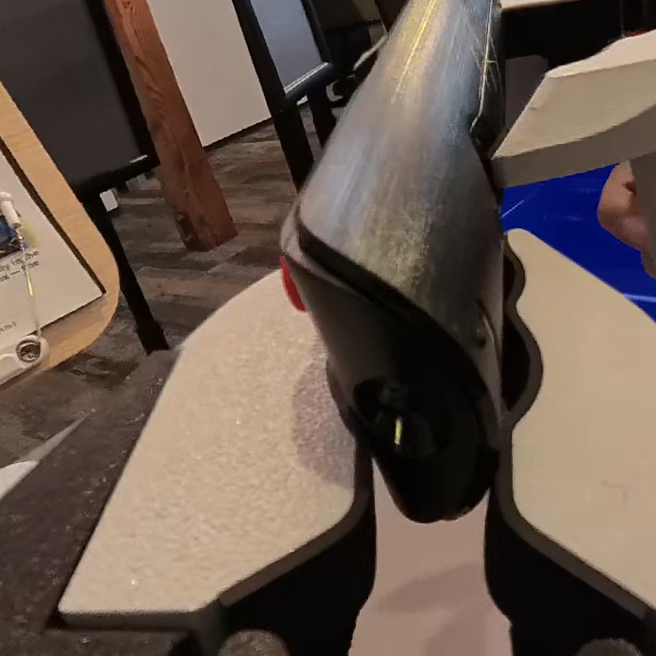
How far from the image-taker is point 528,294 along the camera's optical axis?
104 mm

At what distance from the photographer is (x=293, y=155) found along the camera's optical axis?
3.543 ft

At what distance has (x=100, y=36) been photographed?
3.218 ft

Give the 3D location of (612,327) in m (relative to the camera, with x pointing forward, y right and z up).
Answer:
(0.096, 0.042, 0.000)

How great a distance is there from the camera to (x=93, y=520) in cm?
7.7

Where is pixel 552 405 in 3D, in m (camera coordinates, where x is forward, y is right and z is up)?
(0.084, 0.029, -0.010)

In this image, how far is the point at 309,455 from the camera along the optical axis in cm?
8.1

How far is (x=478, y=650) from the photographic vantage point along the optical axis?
0.311 m

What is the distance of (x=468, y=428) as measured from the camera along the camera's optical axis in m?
0.074

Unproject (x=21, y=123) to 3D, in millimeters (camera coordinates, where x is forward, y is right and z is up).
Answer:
(434, -175, 124)

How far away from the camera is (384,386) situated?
0.073 metres

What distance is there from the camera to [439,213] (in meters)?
0.078
